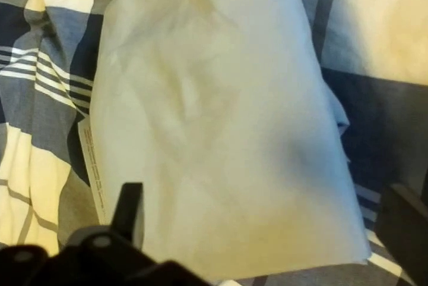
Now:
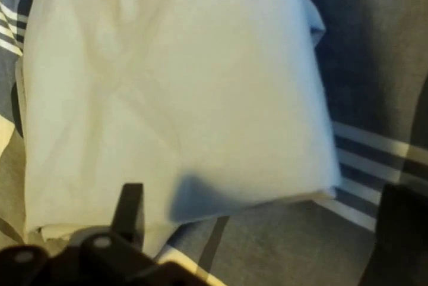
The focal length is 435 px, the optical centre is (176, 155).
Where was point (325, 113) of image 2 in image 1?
[355, 202]
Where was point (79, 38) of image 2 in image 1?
[147, 124]
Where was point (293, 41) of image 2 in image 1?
[328, 149]
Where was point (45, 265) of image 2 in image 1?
on the gripper
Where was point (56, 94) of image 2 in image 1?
[130, 168]
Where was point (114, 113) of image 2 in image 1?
[185, 190]
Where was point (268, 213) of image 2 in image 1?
hidden
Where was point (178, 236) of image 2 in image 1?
hidden
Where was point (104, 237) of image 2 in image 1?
on the gripper
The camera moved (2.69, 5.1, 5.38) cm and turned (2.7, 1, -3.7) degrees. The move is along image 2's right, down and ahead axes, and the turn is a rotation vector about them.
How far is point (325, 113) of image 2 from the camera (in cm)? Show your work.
Same point in image 1: (355, 202)
Lens distortion: small
Without the rotation = (355, 202) rotated by (-2.7, -1, 3.7) degrees = (343, 234)
Disparity in y = 234 - 113 = 121 px
Pixels from centre = 234 - 155 = 79 px
Depth = (focal length * move down - pixels from centre * move ahead) / disparity = (435 * 5.1 - 79 * 5.38) / 121 = (2218.5 - 425.02) / 121 = 1793.48 / 121 = 14.8 cm
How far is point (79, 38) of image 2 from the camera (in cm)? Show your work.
Same point in image 1: (147, 124)
Lens distortion: small
Without the rotation = (147, 124) rotated by (-2.7, -1, 3.7) degrees = (141, 142)
Disparity in y = 142 - 38 = 104 px
Pixels from centre = 142 - 155 = -13 px
Depth = (focal length * move down - pixels from centre * move ahead) / disparity = (435 * 5.1 - (-13) * 5.38) / 104 = (2218.5 - (-69.94)) / 104 = 2288.44 / 104 = 22.0 cm
